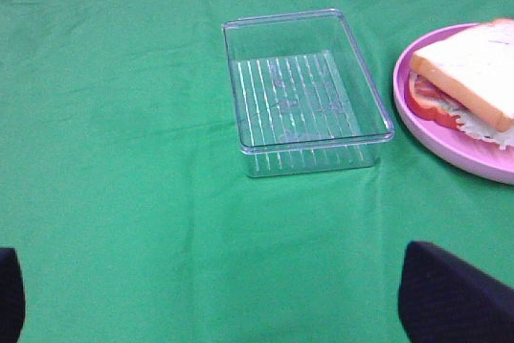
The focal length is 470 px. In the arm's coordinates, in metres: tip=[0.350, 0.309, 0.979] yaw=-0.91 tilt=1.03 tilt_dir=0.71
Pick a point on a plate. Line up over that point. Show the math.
Plate: pixel (481, 159)
Going straight down, the gripper lands: below the picture
Gap right in the picture ≈ 0.232 m
Gap up in the picture ≈ 0.209 m
Picture right, in the arm's axes = (cos(yaw), sin(yaw)) = (cos(-0.91), sin(-0.91)) = (0.614, -0.790)
Picture up, in the arm's axes = (-sin(yaw), cos(yaw)) = (0.790, 0.614)
Move = gap right × picture right + gap up × picture up = 0.232 × (0.614, -0.790) + 0.209 × (0.790, 0.614) = (0.308, -0.055) m
New position = tip + move = (0.350, 0.309) + (0.308, -0.055) = (0.658, 0.254) m
Distance to move = √(0.308² + (-0.055)²) = 0.313 m
Lined up before the move (within 0.02 m)? 0.313 ≥ 0.02, so no
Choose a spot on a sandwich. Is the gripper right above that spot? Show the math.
Sandwich: pixel (462, 88)
Going straight down, the gripper lands: below the picture
Gap right in the picture ≈ 0.219 m
Gap up in the picture ≈ 0.263 m
Picture right, in the arm's axes = (cos(yaw), sin(yaw)) = (cos(-0.91), sin(-0.91)) = (0.614, -0.790)
Picture up, in the arm's axes = (-sin(yaw), cos(yaw)) = (0.790, 0.614)
Move = gap right × picture right + gap up × picture up = 0.219 × (0.614, -0.790) + 0.263 × (0.790, 0.614) = (0.342, -0.012) m
New position = tip + move = (0.350, 0.309) + (0.342, -0.012) = (0.692, 0.297) m
Distance to move = √(0.342² + (-0.012)²) = 0.342 m
Lined up (within 0.02 m)? 0.342 ≥ 0.02, so no
